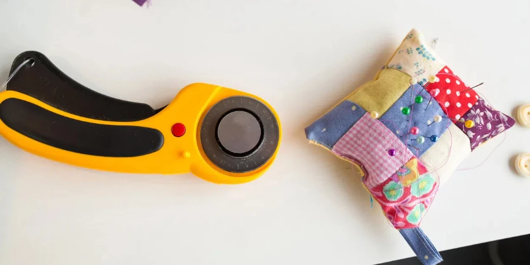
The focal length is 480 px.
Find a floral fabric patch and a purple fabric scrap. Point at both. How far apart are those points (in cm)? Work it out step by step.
Floral fabric patch: at (406, 194), depth ≈ 27.4 cm
Purple fabric scrap: at (484, 123), depth ≈ 28.3 cm
Gap across the image ≈ 6.4 cm
Depth gap = 28.3 - 27.4 = 0.9 cm
Total distance = √(gap across the image² + depth gap²) = √(6.4² + 0.9²) = 6.5 cm
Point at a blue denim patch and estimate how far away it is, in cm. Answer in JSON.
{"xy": [417, 119], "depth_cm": 27.5}
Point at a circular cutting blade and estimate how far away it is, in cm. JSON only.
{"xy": [239, 134], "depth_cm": 26.0}
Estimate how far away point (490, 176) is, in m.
0.311
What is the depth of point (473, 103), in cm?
28.3
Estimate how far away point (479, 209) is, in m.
0.308
